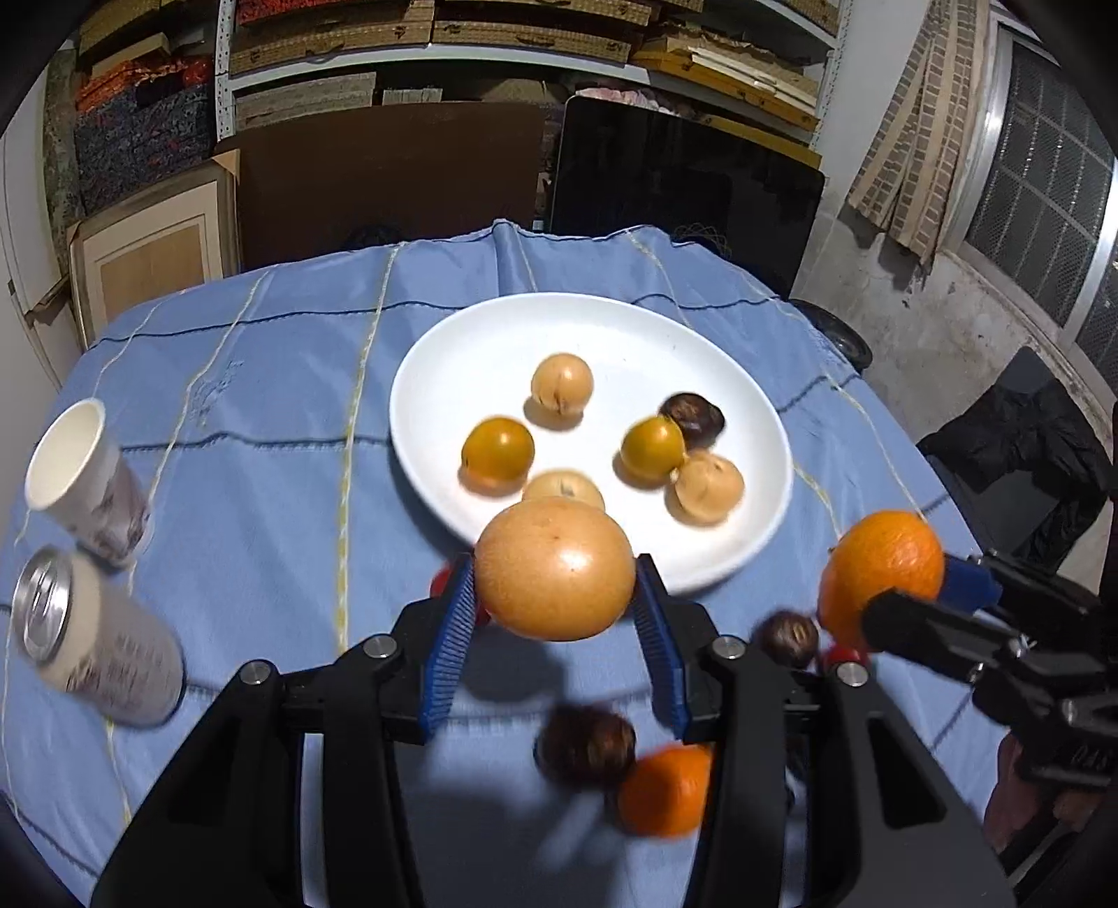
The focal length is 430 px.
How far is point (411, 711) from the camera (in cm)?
6.2
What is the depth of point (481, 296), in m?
0.384
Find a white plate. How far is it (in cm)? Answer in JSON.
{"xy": [490, 329], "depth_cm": 31.0}
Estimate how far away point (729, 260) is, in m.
1.239
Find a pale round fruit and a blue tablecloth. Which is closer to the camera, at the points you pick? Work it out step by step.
Pale round fruit: pixel (556, 568), depth ≈ 10.2 cm
Blue tablecloth: pixel (280, 434), depth ≈ 24.7 cm
Compare the depths: 10.2 < 24.7
Closer: pale round fruit
